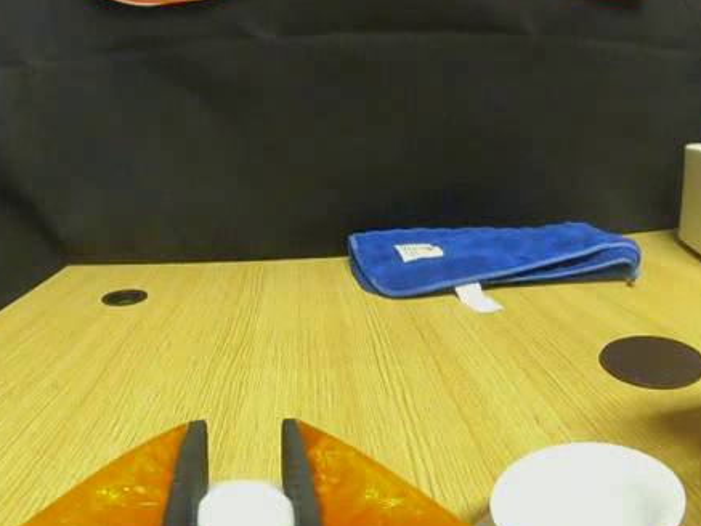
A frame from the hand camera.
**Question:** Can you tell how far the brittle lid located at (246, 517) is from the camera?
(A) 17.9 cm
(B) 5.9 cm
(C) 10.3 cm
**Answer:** C

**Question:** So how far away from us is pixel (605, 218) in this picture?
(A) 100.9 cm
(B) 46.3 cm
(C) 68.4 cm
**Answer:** C

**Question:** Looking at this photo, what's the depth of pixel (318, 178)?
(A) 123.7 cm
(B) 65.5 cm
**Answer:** B

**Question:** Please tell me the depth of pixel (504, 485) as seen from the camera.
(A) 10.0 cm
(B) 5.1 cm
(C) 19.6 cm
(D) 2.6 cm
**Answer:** C

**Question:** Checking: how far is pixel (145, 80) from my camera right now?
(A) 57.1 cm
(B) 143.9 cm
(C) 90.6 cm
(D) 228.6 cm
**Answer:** A

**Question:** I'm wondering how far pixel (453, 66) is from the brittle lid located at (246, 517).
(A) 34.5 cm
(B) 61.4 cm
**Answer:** B

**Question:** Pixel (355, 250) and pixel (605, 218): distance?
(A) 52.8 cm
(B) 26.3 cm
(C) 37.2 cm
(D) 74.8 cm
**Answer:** C

